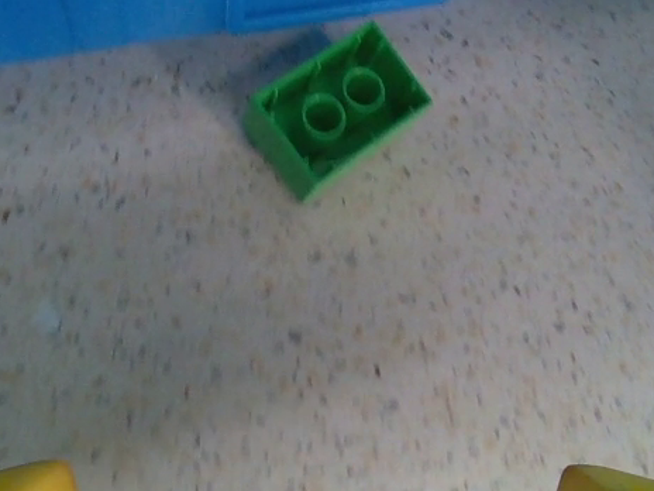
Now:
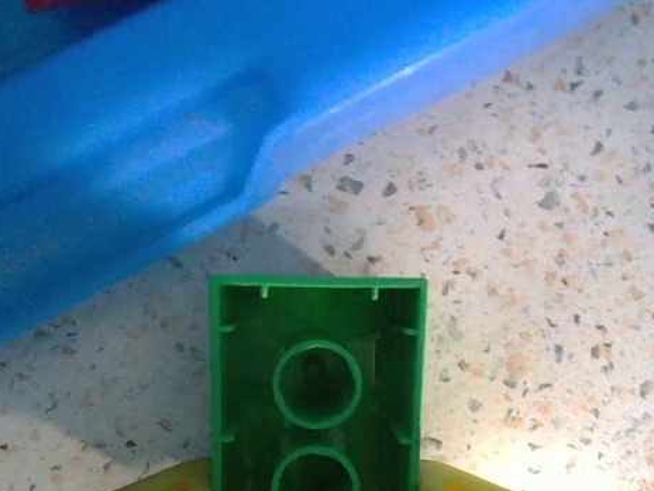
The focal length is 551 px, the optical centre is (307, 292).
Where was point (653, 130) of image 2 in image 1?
[593, 61]
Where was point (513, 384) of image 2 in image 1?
[509, 157]
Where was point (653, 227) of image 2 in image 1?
[587, 106]
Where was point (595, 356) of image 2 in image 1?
[551, 158]
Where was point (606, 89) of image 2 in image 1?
[574, 34]
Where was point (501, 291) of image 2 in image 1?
[510, 109]
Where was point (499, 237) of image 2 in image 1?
[513, 84]
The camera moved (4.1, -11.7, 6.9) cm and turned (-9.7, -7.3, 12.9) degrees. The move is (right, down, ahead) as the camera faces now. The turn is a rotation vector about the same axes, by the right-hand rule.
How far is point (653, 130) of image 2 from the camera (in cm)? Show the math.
Same point in image 1: (593, 61)
Lens distortion: small
With the camera's turn undone = (593, 61) rotated by (9.7, 7.3, -12.9) degrees = (643, -163)
Parallax in y = -163 − 130 = -293 px
Pixels from centre = -163 − 292 = -455 px
Depth = (focal length × move down − pixels from centre × move ahead) ÷ parallax = (551 × (-11.7) − (-455) × 6.9) ÷ (-293) = (-6446.7 − (-3139.5)) ÷ (-293) = -3307.2 ÷ (-293) = 11.3 cm
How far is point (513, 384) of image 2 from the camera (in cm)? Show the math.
Same point in image 1: (509, 157)
Lens distortion: small
With the camera's turn undone = (509, 157) rotated by (9.7, 7.3, -12.9) degrees = (558, -14)
Parallax in y = -14 − 384 = -398 px
Pixels from centre = -14 − 292 = -306 px
Depth = (focal length × move down − pixels from centre × move ahead) ÷ parallax = (551 × (-11.7) − (-306) × 6.9) ÷ (-398) = (-6446.7 − (-2111.4)) ÷ (-398) = -4335.3 ÷ (-398) = 10.9 cm
